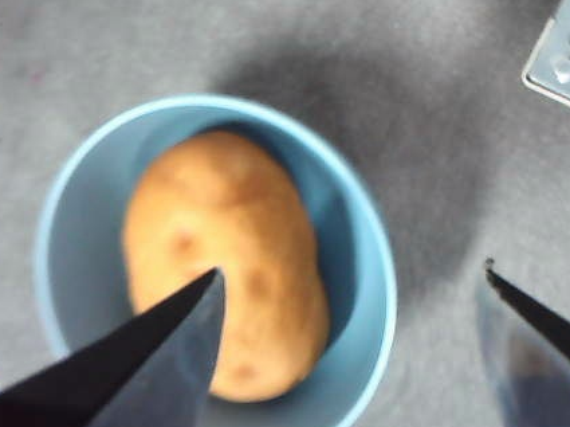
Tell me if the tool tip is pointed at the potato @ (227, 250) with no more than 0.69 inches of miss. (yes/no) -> No
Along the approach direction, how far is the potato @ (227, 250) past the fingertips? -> 4.0 centimeters
